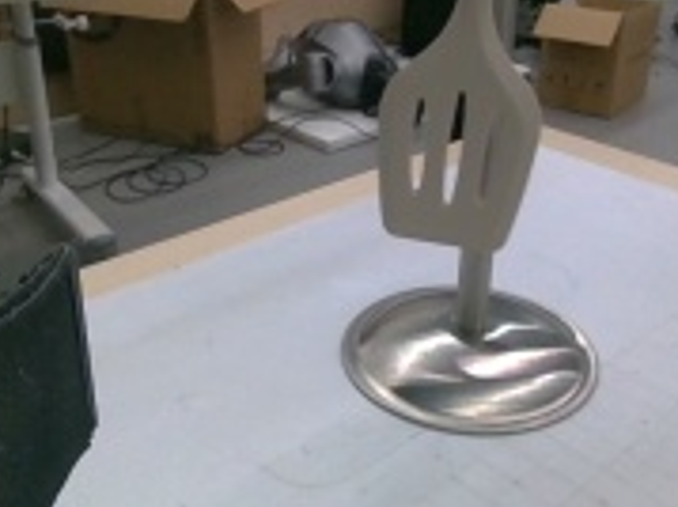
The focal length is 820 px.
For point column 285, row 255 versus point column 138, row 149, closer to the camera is point column 285, row 255.
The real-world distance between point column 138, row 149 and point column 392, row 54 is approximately 0.9 meters.
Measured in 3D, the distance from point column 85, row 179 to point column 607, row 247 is 1.9 meters.
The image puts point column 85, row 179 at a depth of 2.3 meters.
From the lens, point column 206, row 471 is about 0.4 meters away.
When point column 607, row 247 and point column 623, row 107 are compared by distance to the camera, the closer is point column 607, row 247.
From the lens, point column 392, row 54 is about 2.8 meters away.
